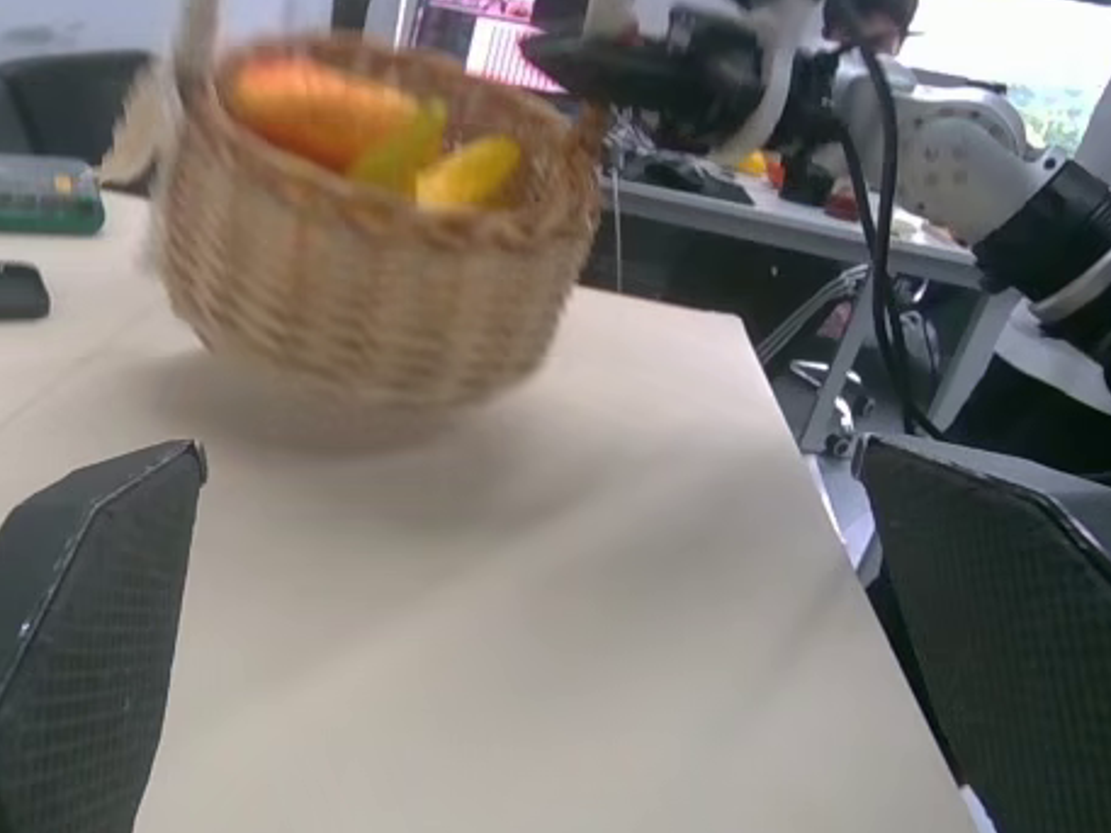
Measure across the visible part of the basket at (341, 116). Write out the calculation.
Real span ≈ 18.8 cm
Edge pixels: (177, 51), (597, 217)
Span in the image = √((597 - 177)² + (217 - 51)²) = 452 px
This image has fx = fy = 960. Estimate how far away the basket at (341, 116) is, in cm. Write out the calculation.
Depth = focal length · real span / span in the image = 960 · 18.8 / 452 = 39.9 cm
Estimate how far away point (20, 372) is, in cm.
45.9
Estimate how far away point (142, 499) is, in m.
0.08
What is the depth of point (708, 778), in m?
0.30
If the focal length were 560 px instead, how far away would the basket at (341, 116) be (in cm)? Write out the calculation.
Depth = focal length · real span / span in the image = 560 · 18.8 / 452 = 23.3 cm
